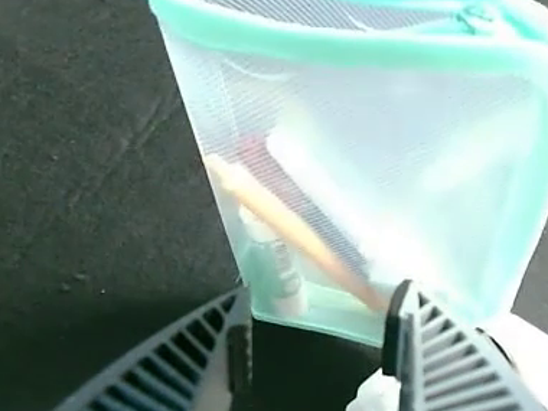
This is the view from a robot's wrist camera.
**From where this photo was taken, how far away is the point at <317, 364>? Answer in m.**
Close to 0.353 m.

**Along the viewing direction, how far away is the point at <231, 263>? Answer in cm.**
The depth is 37.2 cm.

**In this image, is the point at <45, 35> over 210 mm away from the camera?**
Yes

